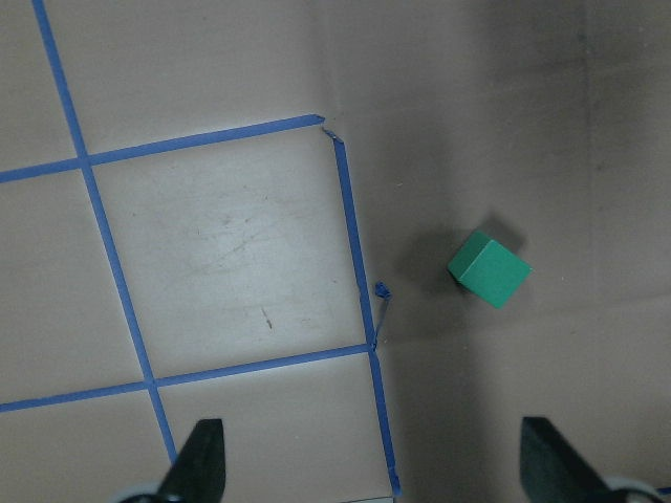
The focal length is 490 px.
Not the pixel distance, the real one: how far is pixel <474, 467> from pixel <585, 313>, in meters? No need to be exact. 0.21 m.
What is the distance between the camera and pixel <395, 436>, in meters? No need to be exact. 0.54 m.
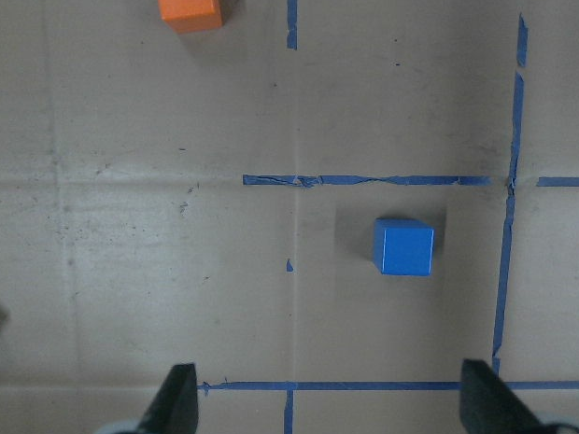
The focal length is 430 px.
Not the pixel distance, the real one: how far is pixel <341, 24> from pixel <40, 352>, in meters? No need to be exact. 0.49 m.
What is the distance between the camera and pixel <134, 377>, in meters? No need to be exact. 0.50 m.
